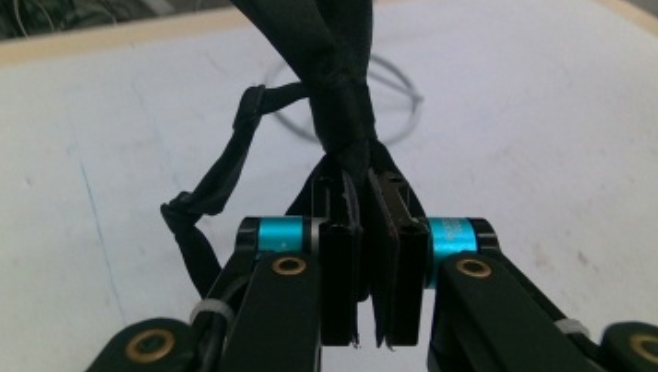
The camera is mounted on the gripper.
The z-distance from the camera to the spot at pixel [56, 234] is 9.3in.
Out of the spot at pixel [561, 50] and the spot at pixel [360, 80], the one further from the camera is the spot at pixel [561, 50].
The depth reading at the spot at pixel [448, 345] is 2.9in.
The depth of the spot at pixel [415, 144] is 13.0in.
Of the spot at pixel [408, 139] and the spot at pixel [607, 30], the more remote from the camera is the spot at pixel [607, 30].
